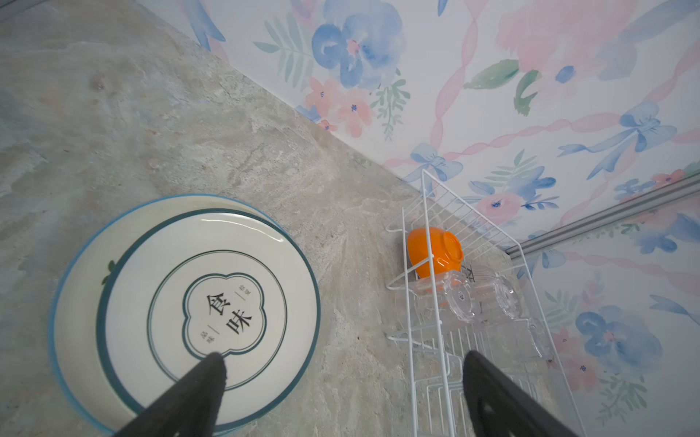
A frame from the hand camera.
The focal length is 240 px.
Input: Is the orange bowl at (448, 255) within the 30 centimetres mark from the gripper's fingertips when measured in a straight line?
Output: No.
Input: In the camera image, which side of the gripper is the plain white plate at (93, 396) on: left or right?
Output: Left.
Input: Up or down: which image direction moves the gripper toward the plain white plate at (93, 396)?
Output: Down.
